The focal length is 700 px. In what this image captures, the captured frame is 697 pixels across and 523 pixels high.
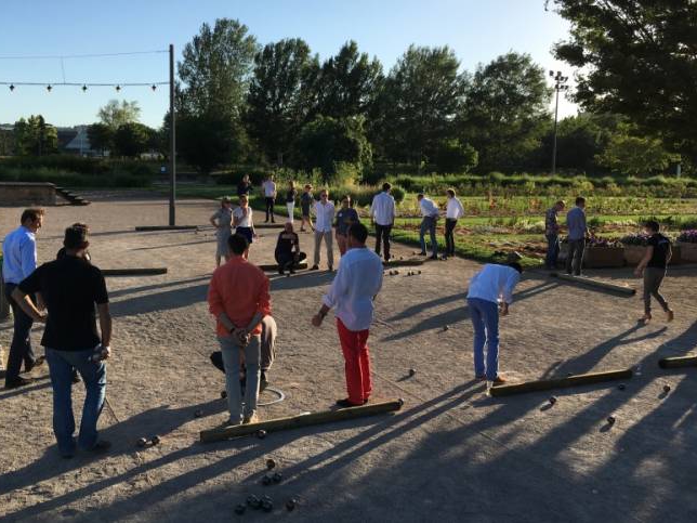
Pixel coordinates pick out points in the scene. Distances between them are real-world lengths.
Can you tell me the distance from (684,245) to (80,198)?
92.8ft

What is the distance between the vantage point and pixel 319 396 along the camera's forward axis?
289 inches

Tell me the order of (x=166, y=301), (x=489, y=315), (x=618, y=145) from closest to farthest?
(x=489, y=315) < (x=166, y=301) < (x=618, y=145)

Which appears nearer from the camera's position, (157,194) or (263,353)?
(263,353)

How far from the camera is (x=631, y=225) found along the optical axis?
26.4 metres

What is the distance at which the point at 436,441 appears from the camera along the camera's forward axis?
6228mm

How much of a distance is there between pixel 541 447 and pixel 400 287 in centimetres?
778

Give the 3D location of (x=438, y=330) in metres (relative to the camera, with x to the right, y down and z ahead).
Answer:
(1.34, 1.03, 10.40)

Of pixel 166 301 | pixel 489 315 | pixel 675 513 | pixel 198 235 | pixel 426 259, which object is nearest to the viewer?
pixel 675 513

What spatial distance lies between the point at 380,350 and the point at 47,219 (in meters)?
21.3

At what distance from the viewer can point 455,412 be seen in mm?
7000

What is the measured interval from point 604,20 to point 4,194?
92.5ft

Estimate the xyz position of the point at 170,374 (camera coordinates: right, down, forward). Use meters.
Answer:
(-2.05, 1.30, 8.01)

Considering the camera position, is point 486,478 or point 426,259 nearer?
point 486,478

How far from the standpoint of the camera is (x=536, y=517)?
490 cm

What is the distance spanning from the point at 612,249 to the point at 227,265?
13.4m

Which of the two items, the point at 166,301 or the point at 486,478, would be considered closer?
the point at 486,478

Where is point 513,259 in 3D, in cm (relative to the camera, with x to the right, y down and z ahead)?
(183, -2, 779)

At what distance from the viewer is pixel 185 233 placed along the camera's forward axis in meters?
22.4

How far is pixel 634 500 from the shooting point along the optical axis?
5.19 meters

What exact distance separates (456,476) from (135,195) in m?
40.0

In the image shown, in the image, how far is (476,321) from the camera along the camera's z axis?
779 cm

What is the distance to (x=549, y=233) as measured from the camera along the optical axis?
16049 millimetres
